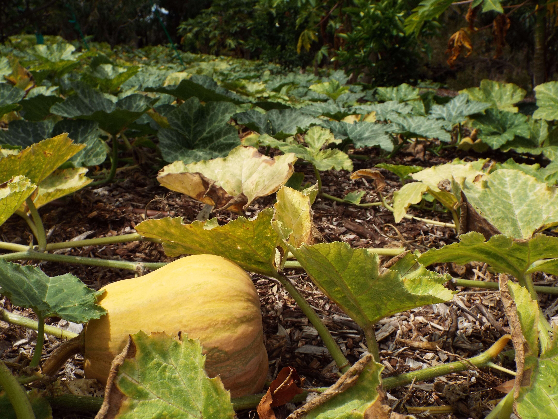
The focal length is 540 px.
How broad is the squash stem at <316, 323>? 1.1 cm
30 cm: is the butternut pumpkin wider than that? No
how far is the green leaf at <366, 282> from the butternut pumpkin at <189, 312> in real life 19.2 cm
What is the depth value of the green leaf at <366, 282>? 56.0 cm
